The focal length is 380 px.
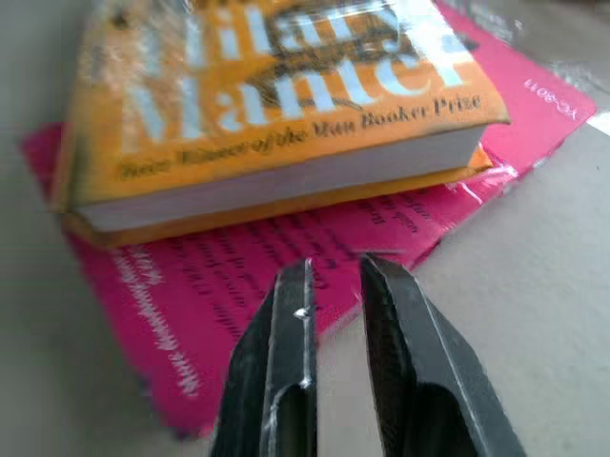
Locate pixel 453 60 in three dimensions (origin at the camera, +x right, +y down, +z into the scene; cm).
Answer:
(5.8, -6.4, 14.1)

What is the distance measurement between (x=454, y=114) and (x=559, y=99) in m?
0.089

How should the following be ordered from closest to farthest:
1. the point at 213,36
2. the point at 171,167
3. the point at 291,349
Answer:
1. the point at 291,349
2. the point at 171,167
3. the point at 213,36

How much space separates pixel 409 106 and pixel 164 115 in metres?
0.087

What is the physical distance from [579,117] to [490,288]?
0.096 meters

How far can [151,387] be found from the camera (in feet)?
0.360

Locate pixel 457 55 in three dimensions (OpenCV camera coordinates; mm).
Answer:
(61, -66, 142)

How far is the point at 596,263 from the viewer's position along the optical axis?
0.152 meters

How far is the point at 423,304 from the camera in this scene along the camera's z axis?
0.232 feet

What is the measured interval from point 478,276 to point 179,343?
115 millimetres

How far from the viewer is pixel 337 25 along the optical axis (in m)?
0.153

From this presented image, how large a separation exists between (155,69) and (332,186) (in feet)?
0.272

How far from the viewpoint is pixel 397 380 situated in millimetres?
63

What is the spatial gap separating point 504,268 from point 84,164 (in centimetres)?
16.2

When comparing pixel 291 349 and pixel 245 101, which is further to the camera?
pixel 245 101

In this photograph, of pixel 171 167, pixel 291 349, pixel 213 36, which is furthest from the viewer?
pixel 213 36

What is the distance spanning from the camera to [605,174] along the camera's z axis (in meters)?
0.175

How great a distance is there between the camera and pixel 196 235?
5.49 inches

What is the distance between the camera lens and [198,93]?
0.138 m

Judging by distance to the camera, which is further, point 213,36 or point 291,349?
point 213,36

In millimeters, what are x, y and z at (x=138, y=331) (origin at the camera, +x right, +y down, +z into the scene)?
(-51, 33, 119)

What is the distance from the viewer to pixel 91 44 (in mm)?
154
